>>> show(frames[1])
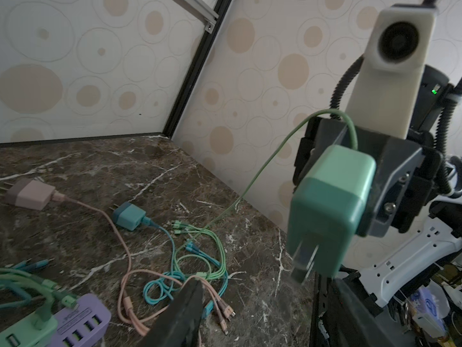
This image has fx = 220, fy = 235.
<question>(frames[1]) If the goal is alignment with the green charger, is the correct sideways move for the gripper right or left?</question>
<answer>Right.</answer>
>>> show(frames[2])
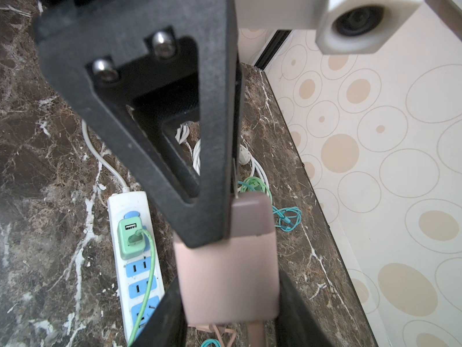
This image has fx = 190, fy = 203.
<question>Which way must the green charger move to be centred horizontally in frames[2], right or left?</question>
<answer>Right.</answer>
